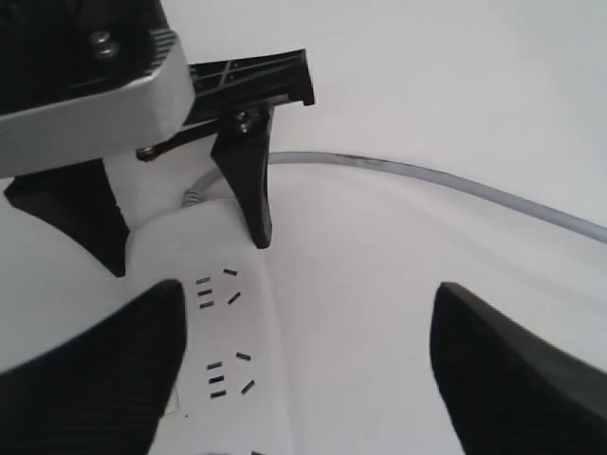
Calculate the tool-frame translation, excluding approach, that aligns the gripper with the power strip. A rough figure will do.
To aim the arm at the power strip, jog it 36 millimeters left and 89 millimeters down.
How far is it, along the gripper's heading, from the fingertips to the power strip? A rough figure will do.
The remaining forward travel before the fingers are even with the power strip is 71 millimeters.
